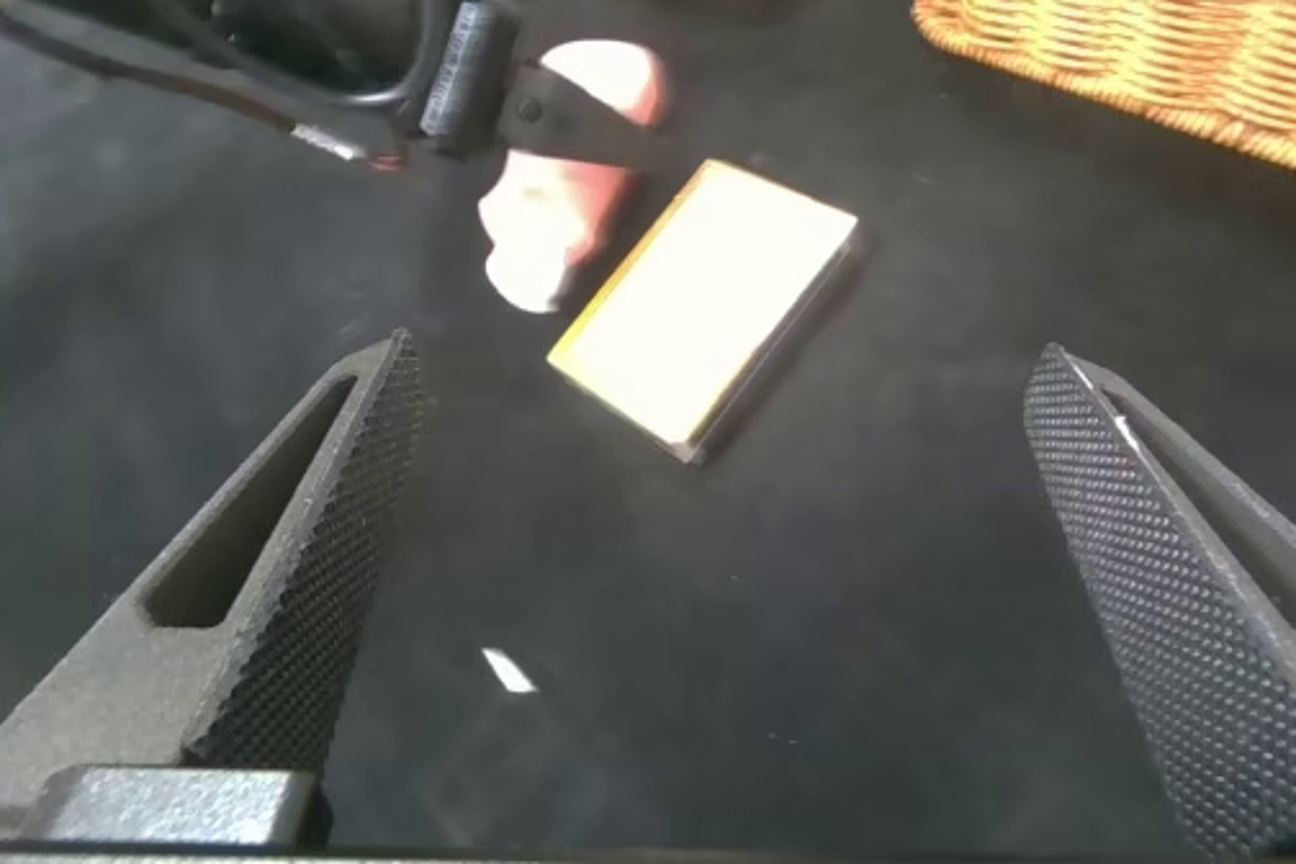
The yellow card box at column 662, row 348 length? It's 9.7 cm long.
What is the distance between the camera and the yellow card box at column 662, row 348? Its depth is about 28.1 cm.
